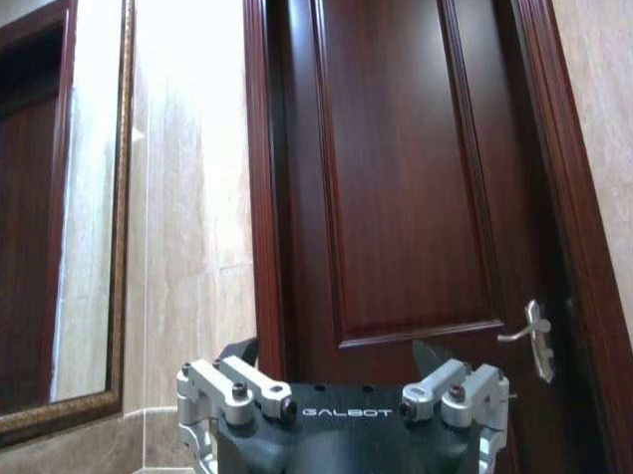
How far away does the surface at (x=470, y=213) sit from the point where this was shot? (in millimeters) 893 mm.
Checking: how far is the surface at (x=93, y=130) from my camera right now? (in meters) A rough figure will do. 1.20 m.
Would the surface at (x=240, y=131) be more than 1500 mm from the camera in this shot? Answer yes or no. No.
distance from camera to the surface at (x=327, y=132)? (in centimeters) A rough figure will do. 106 cm.
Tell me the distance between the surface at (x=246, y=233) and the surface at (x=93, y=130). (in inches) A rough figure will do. 28 in.
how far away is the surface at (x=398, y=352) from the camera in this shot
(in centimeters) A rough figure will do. 89 cm.
